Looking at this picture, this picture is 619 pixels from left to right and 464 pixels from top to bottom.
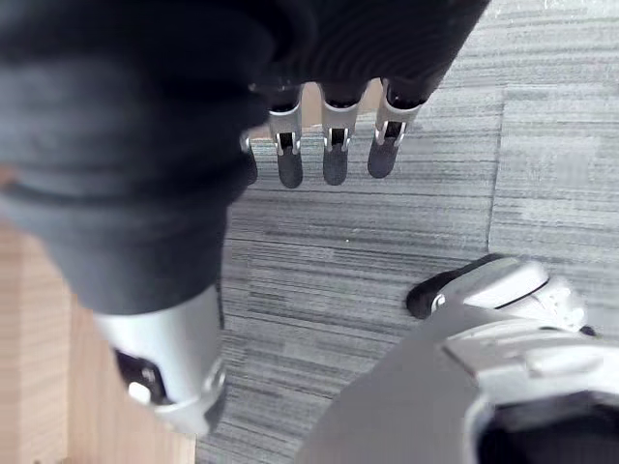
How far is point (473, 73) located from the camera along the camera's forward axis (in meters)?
0.529

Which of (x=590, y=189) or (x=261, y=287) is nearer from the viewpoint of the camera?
(x=590, y=189)

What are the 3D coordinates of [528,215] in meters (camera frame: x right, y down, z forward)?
(0.393, -0.050, 0.503)

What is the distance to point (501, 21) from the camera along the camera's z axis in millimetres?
512

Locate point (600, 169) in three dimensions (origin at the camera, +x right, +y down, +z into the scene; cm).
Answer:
(48.9, -12.1, 46.9)

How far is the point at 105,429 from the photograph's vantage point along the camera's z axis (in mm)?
743

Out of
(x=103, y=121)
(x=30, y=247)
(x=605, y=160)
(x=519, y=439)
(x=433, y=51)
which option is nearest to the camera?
(x=103, y=121)

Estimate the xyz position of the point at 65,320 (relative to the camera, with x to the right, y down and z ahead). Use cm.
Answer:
(-61.0, 19.9, 76.1)

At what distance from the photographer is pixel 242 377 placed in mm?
695

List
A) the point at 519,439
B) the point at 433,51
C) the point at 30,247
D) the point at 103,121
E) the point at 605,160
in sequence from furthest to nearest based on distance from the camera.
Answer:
the point at 30,247
the point at 605,160
the point at 519,439
the point at 433,51
the point at 103,121

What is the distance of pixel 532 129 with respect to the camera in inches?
19.68

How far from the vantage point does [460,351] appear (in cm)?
14.8

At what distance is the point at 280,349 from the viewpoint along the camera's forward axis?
0.662 metres

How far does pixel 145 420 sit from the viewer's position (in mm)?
704

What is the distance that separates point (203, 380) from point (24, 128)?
56 mm

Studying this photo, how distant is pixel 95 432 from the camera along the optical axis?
2.478 feet

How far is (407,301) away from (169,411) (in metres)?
0.563

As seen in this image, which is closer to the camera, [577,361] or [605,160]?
[577,361]

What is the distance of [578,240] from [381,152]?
1.695ft

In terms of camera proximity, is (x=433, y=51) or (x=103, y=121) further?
(x=433, y=51)

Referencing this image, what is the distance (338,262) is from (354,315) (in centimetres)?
11.4

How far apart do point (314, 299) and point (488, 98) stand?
0.501 meters

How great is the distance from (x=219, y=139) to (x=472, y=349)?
16.0 cm
